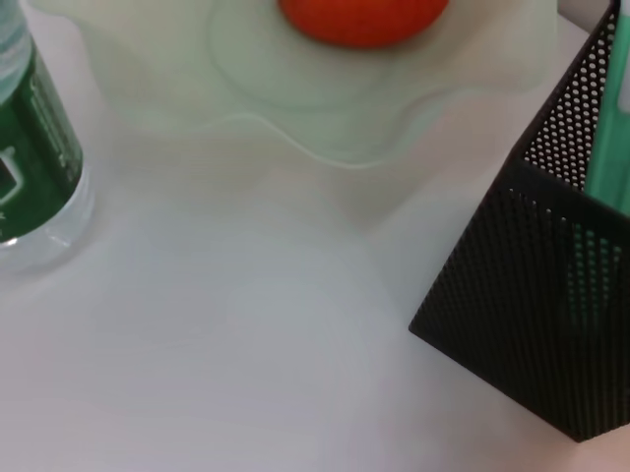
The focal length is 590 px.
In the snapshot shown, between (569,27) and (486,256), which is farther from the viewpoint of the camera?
(569,27)

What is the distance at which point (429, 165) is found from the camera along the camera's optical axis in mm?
258

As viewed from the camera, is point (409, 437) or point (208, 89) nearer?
point (409, 437)

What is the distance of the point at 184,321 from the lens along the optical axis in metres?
0.216

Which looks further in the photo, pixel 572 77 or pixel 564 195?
pixel 572 77

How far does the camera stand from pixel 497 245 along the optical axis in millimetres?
154

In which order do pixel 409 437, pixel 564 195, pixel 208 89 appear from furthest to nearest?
pixel 208 89 > pixel 409 437 > pixel 564 195

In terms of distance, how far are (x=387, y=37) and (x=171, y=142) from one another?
0.343ft

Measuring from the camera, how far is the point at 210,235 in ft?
0.763

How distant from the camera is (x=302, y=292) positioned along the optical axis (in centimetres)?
22.5

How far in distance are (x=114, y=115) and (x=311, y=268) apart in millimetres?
108

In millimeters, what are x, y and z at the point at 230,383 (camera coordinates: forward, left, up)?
(207, 31, -50)

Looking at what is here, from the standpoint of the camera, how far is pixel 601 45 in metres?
0.166

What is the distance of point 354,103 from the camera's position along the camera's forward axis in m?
0.269

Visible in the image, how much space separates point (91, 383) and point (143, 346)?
0.020 m

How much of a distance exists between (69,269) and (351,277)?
0.105 m

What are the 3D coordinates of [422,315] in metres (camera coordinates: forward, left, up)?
(0.207, -0.035, -0.027)

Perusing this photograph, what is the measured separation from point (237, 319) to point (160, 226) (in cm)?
4.9

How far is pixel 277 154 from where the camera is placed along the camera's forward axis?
0.253m

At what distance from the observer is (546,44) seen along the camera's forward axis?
299 millimetres

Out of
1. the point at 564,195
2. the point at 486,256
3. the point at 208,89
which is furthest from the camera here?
the point at 208,89

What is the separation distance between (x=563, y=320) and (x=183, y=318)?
127mm

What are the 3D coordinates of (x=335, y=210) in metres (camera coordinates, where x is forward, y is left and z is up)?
(0.243, -0.005, 0.011)
